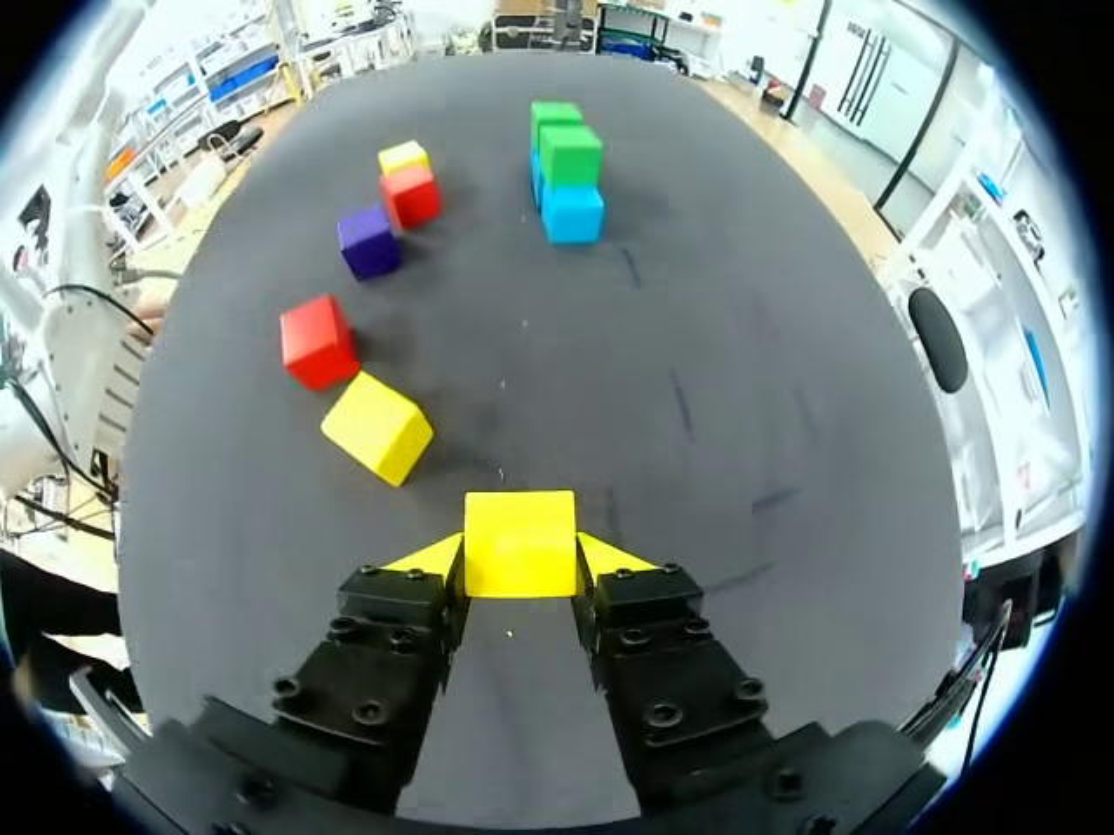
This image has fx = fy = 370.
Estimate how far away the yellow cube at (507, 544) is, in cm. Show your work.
Real span ≈ 3.1 cm
Endpoints: (463, 544), (577, 544)
Apparent span = 577 − 463 = 114 px
Distance from the camera = focal length × real span / apparent span = 370 × 3.1 / 114 = 10.1 cm
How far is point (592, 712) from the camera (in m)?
0.11
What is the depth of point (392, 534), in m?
0.14
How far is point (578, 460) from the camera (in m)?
0.16
